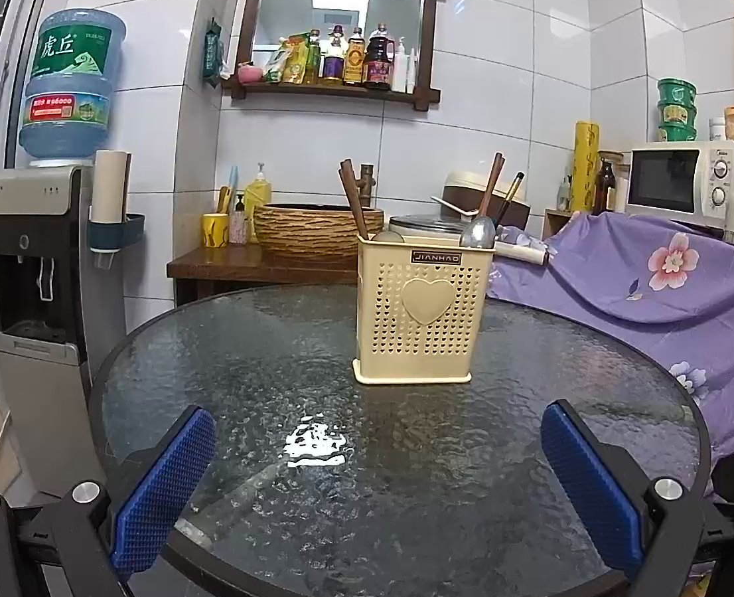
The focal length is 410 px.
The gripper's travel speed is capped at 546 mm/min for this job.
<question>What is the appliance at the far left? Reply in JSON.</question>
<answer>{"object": "water dispenser"}</answer>
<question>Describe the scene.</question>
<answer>A cream utensil holder stands on a round, textured glass table, with two blue gripper pads in the foreground. Behind it are a white tiled wall, a wooden counter with a basin, and a mirror with bottles in front of it. A water dispenser is on the left, and a microwave and a flowered purple cloth are on the right.</answer>
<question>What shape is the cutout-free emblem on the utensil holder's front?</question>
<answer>A heart</answer>
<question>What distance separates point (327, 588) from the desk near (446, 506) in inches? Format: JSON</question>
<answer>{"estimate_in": 4.3}</answer>
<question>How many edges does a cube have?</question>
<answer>Twelve edges</answer>
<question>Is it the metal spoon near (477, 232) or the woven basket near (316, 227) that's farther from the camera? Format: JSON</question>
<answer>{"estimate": "woven basket"}</answer>
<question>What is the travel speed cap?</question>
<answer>The travel speed is capped at 546 mm/min.</answer>
